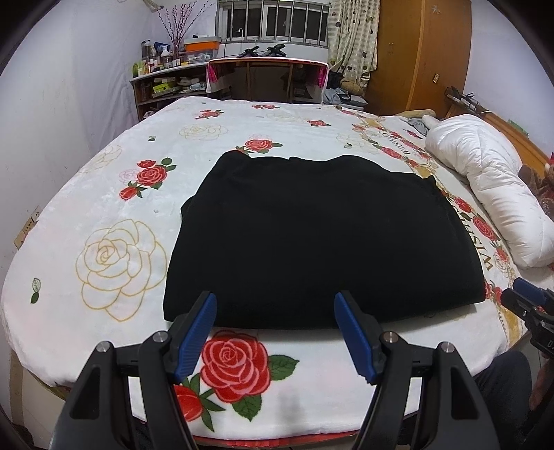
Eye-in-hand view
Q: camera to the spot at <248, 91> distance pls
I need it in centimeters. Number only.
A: 147.3
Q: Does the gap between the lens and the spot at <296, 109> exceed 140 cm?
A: No.
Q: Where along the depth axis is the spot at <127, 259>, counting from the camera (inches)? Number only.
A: 11.5
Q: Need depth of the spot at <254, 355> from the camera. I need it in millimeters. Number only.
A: 230
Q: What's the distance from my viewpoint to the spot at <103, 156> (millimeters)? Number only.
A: 452
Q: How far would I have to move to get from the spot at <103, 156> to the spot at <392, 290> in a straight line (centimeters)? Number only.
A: 76.1
